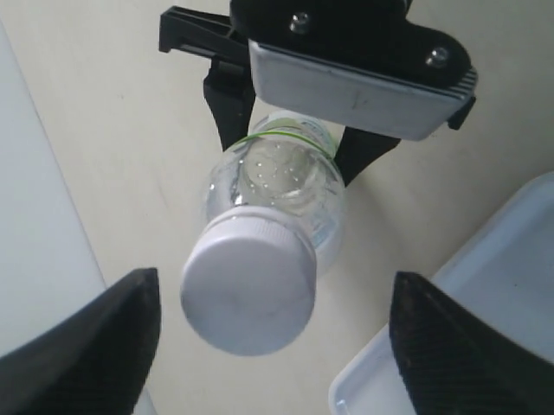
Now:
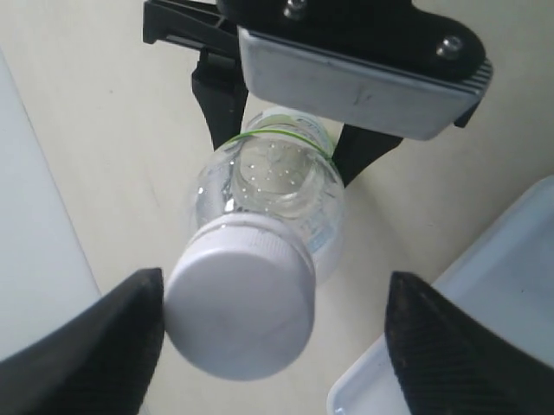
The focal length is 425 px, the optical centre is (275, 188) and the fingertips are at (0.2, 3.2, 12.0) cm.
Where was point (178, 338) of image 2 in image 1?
[190, 315]
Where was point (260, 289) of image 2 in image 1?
[267, 270]
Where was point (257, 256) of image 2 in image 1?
[264, 242]
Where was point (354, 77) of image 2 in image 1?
[352, 84]
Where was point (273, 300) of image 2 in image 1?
[278, 280]
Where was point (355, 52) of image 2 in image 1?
[354, 60]
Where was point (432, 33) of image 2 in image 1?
[422, 45]
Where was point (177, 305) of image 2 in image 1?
[190, 286]
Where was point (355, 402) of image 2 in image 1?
[356, 395]
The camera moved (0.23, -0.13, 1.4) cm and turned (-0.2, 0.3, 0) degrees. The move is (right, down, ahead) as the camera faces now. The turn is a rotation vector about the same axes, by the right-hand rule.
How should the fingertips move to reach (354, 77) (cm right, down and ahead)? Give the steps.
Same point in image 1: (352, 84)
Lens distortion: small
Without the rotation = (352, 84) rotated by (0.2, -0.3, 0) degrees = (350, 83)
Disparity in y = 83 − 77 = 6 px, too small to triangulate
Depth ≈ 11.3 cm
Right of the camera = (x − centre x) × depth / focal length = (354 − 275) × 11.3 / 425 = 2.1 cm
Down from the camera = (y − centre y) × depth / focal length = (77 − 188) × 11.3 / 425 = -3.0 cm
Offset = (right, down, depth) − fingertips = (2.1, -3.0, 11.3) − (0.2, 3.2, 12.0) = (1.9, -6.2, -0.7) cm
Is that point where the fingertips would close? no
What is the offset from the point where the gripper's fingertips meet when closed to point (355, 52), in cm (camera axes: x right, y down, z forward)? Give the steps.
Same point in image 1: (354, 60)
Lens distortion: small
Without the rotation = (354, 60) rotated by (0.2, -0.3, 0) degrees = (352, 59)
Disparity in y = 59 − 52 = 7 px, too small to triangulate
Depth ≈ 11.1 cm
Right of the camera = (x − centre x) × depth / focal length = (355 − 275) × 11.1 / 425 = 2.1 cm
Down from the camera = (y − centre y) × depth / focal length = (52 − 188) × 11.1 / 425 = -3.6 cm
Offset = (right, down, depth) − fingertips = (2.1, -3.6, 11.1) − (0.2, 3.2, 12.0) = (1.9, -6.8, -0.9) cm
Is that point where the fingertips would close? no
